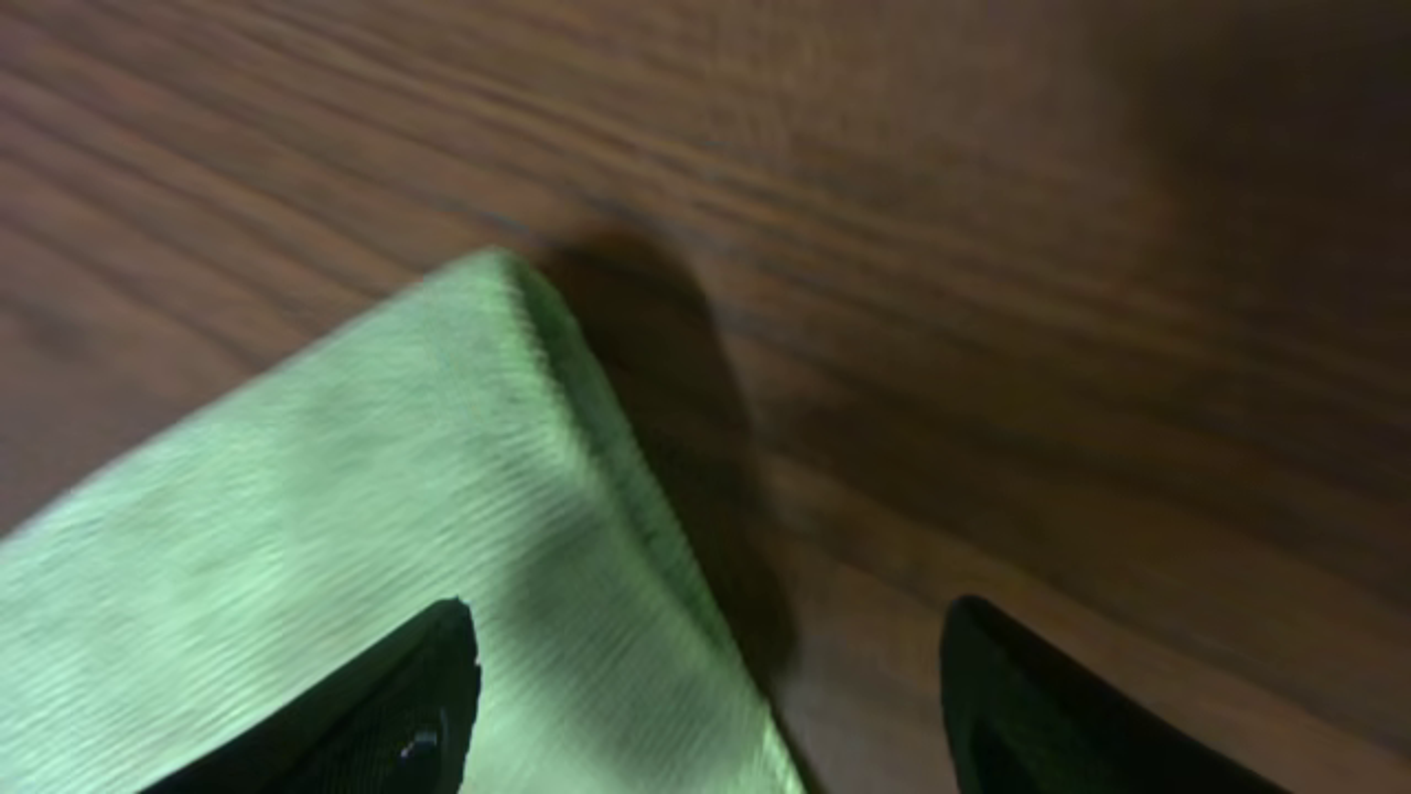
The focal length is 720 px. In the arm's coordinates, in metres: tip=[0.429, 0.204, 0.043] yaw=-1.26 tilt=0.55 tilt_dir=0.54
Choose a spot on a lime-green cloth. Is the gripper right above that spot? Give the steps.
Lime-green cloth: pixel (413, 473)
Where the gripper would land: (733, 594)
Error right in the image ≈ -0.054 m
Error up in the image ≈ 0.024 m
Image right, in the arm's axes = (cos(yaw), sin(yaw)) = (cos(-1.26), sin(-1.26)) = (0.306, -0.952)
Image up, in the arm's axes = (-sin(yaw), cos(yaw)) = (0.952, 0.306)
Move = error right × image right + error up × image up = -0.054 × (0.306, -0.952) + 0.024 × (0.952, 0.306) = (0.006, 0.059) m
Target = tip + move = (0.429, 0.204) + (0.006, 0.059) = (0.435, 0.263) m
Distance to move = √(0.006² + 0.059²) = 0.059 m
Lined up (within 0.02 m)? 0.059 ≥ 0.02, so no
